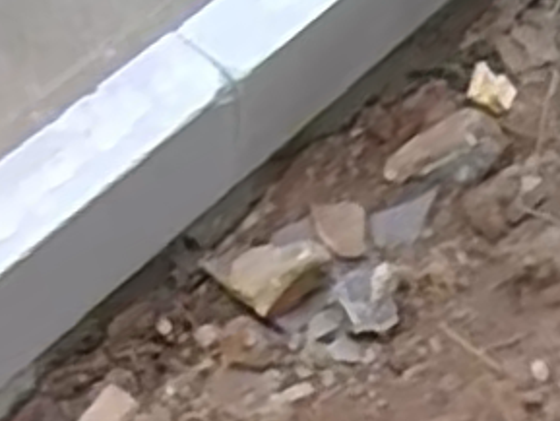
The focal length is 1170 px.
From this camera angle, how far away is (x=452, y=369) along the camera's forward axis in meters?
1.141

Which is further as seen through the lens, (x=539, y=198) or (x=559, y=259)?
(x=539, y=198)

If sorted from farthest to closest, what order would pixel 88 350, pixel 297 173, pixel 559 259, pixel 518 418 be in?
pixel 297 173, pixel 88 350, pixel 559 259, pixel 518 418

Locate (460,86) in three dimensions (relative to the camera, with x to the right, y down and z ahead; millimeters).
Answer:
(218, -151, 1418)

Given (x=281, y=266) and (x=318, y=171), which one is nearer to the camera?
(x=281, y=266)

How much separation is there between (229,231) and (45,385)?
0.261 m

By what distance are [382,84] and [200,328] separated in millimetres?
381

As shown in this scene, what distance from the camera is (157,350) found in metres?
1.235

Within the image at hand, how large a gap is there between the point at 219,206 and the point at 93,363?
219mm

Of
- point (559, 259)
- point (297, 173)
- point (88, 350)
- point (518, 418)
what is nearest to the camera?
point (518, 418)

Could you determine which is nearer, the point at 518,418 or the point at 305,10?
the point at 518,418

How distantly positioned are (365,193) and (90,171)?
378mm

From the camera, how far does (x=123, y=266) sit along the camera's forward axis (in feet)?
3.976

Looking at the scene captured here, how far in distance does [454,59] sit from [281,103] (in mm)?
264

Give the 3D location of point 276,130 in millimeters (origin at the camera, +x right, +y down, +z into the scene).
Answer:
(-5, -90, 1314)

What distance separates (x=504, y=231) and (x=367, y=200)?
16.3 cm

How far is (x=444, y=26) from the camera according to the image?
1448mm

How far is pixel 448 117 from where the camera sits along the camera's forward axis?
54.71 inches

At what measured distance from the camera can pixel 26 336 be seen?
3.724 ft

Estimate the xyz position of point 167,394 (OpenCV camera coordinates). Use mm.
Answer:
(-112, 182, 1165)

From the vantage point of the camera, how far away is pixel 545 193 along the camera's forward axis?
130.3 centimetres

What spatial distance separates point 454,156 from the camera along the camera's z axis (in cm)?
133.1

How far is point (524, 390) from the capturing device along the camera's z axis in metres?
0.971
